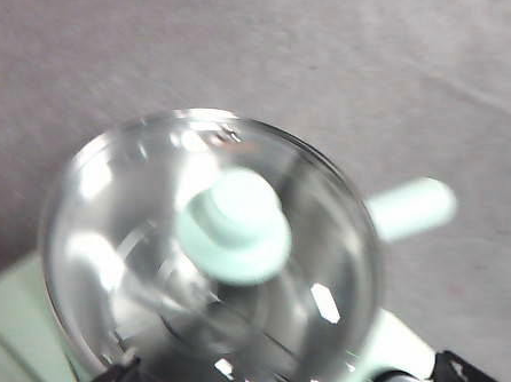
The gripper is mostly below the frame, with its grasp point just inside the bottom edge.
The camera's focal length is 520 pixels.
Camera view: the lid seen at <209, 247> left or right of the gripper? Left, judging by the image.
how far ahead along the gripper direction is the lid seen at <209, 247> I'd say 3.8 in.
